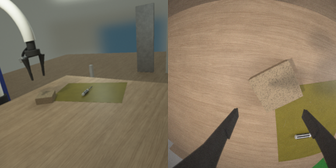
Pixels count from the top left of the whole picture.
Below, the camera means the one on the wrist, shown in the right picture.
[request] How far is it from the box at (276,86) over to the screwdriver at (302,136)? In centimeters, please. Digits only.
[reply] 22.0
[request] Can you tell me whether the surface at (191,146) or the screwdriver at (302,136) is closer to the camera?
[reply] screwdriver at (302,136)
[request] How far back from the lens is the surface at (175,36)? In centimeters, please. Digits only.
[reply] 23.8
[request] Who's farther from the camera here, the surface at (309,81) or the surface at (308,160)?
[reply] surface at (308,160)
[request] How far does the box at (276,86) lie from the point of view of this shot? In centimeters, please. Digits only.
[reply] 19.4
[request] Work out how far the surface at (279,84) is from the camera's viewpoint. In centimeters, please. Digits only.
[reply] 19.2
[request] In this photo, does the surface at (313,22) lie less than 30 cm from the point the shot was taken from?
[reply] Yes
